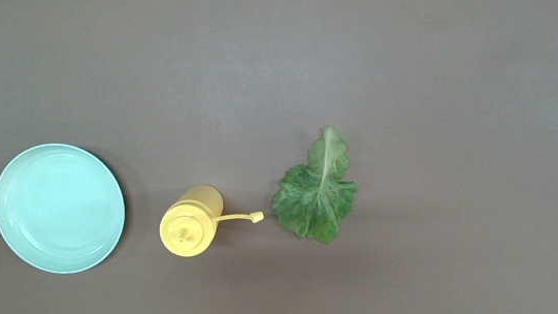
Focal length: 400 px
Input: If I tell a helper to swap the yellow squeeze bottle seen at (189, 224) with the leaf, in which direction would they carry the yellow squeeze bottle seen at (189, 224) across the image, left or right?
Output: Right.
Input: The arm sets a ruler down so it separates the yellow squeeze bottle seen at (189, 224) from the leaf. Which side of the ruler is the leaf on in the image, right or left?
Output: Right.
